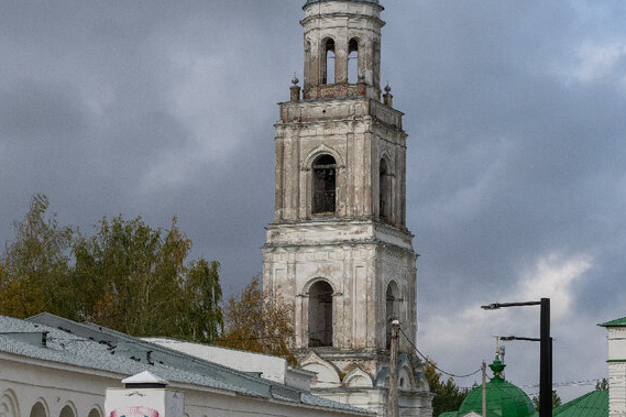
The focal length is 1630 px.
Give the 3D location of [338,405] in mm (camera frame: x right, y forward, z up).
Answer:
(1098, 70721, -8528)

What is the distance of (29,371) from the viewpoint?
3869 centimetres

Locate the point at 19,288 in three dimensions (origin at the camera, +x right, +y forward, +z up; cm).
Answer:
(-1233, 6977, -339)

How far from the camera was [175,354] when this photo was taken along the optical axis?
5952cm

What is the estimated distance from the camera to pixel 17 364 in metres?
37.9

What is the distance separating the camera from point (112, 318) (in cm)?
8041

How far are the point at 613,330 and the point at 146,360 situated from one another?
2258 centimetres

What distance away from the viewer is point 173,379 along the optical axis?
47.5 meters

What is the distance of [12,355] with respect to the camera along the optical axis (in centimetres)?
3663

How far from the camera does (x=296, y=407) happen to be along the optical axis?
6239 cm

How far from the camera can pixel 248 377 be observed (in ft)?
206

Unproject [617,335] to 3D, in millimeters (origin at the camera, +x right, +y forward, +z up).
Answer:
(12469, 66186, -5185)

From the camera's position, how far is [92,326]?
201 ft
